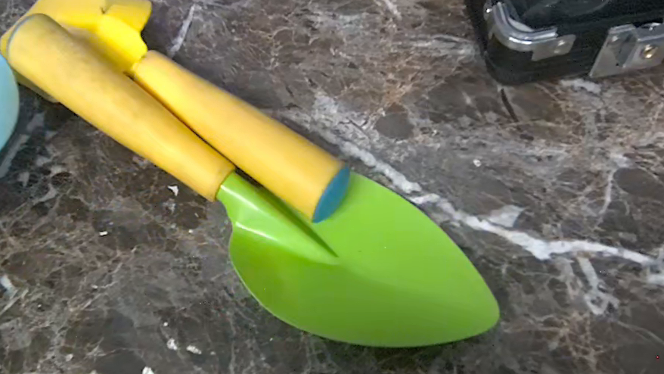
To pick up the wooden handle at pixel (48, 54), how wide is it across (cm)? 2.3 centimetres
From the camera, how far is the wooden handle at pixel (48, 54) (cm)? 21.8 centimetres
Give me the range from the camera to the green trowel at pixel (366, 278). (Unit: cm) 19.3 centimetres
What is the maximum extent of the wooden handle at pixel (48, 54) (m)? 0.116 metres
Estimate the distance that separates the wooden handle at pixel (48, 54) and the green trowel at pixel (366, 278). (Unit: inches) 6.3 inches
